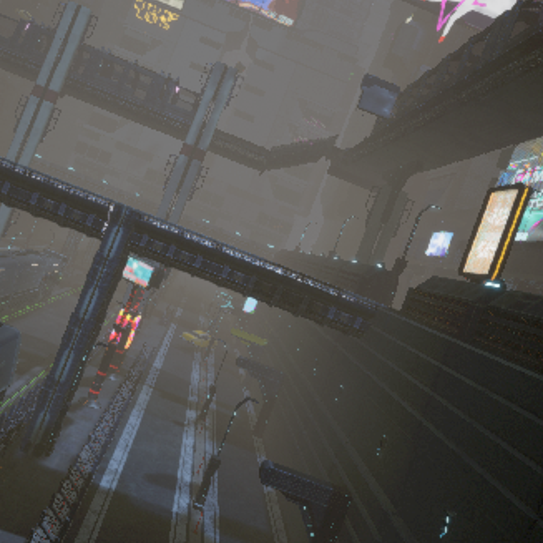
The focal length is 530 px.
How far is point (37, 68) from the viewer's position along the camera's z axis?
46.0 metres

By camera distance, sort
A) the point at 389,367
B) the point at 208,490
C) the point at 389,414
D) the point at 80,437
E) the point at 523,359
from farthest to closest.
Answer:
the point at 80,437, the point at 208,490, the point at 389,367, the point at 389,414, the point at 523,359

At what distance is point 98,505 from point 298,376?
15.8 meters

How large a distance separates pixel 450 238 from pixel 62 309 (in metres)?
42.3

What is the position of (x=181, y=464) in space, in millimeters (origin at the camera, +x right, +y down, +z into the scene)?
(-5005, 10433, 29836)

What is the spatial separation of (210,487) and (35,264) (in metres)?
27.0

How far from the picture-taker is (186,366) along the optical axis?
50509 millimetres

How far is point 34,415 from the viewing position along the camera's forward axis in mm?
24198

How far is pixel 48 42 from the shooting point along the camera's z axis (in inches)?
1979

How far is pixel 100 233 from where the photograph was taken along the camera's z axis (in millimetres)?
24182

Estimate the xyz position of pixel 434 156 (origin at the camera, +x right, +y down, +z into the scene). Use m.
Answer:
(11.46, -8.27, 37.84)

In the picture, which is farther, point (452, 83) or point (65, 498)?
point (452, 83)

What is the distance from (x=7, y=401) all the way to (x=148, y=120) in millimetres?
28021

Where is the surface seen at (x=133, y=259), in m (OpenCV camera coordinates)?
(-8.52, -0.81, 32.21)

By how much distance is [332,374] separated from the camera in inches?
1156

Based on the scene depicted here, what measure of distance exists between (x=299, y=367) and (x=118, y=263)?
16808mm

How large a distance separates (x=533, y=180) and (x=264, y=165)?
74.6 feet

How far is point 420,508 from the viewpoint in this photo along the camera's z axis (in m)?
16.8

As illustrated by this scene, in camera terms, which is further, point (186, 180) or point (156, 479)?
point (186, 180)

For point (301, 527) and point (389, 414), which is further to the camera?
point (301, 527)

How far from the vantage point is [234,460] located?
3328cm

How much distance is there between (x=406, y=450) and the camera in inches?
743

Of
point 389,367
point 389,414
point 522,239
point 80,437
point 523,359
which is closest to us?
point 523,359
